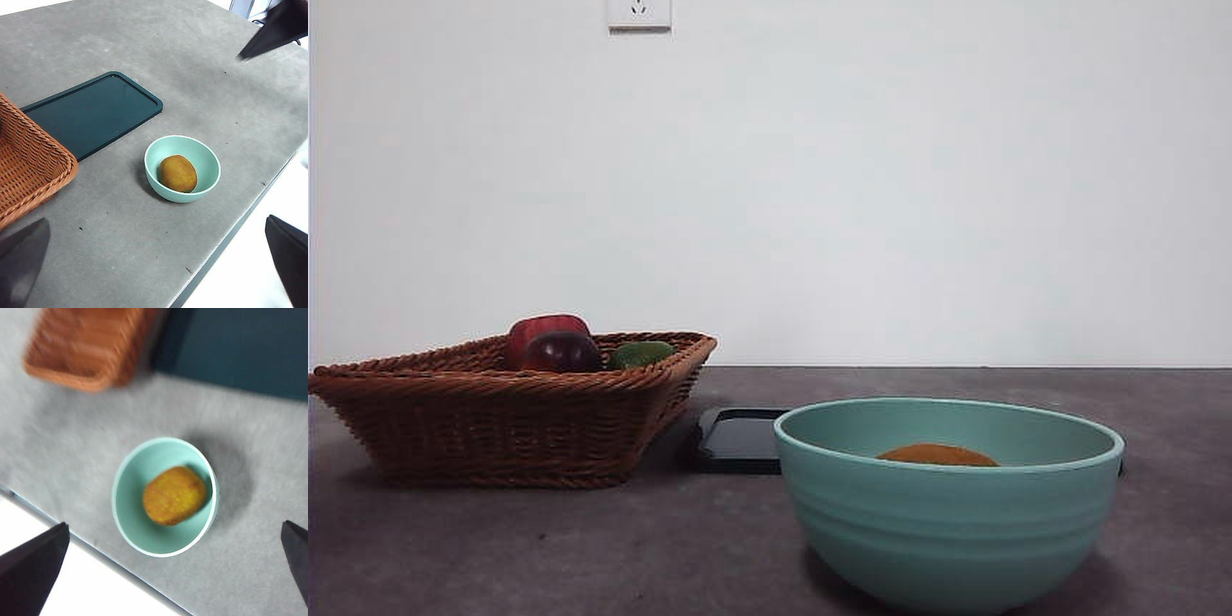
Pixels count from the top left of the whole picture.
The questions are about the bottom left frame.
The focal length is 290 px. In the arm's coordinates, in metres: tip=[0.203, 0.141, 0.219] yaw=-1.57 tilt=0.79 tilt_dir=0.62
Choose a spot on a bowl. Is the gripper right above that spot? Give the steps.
Bowl: at (133, 500)
Going straight down, the gripper lands at: (274, 535)
Gap right in the image ≈ -0.147 m
Gap up in the image ≈ 0.036 m
Image right, in the arm's axes = (cos(yaw), sin(yaw)) = (cos(-1.57), sin(-1.57)) = (0.001, -1.000)
Image up, in the arm's axes = (-sin(yaw), cos(yaw)) = (1.000, 0.001)
Move = gap right · image right + gap up · image up = -0.147 · (0.001, -1.000) + 0.036 · (1.000, 0.001) = (0.036, 0.147) m
Goal = tip + move = (0.203, 0.141) + (0.036, 0.147) = (0.239, 0.288) m
Distance to move = √(0.036² + 0.147²) = 0.151 m
Lined up (within 0.02 m)? 0.151 ≥ 0.02, so no
